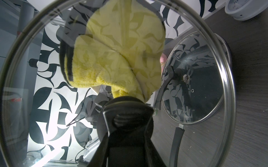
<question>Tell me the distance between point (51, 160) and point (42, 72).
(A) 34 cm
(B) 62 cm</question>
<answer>(B)</answer>
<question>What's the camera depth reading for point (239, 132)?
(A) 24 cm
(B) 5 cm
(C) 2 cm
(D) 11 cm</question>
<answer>(A)</answer>
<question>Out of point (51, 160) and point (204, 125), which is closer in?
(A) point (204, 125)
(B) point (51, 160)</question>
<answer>(A)</answer>
